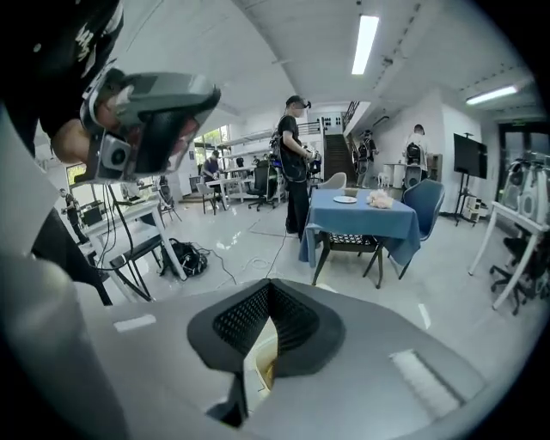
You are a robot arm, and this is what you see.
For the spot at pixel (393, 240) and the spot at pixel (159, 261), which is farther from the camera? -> The spot at pixel (159, 261) is further away.
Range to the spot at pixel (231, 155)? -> I'd estimate 3.51 m.
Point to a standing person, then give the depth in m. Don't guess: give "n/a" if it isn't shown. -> (296, 163), 1.25 m
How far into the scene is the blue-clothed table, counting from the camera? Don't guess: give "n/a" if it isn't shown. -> About 0.61 m.
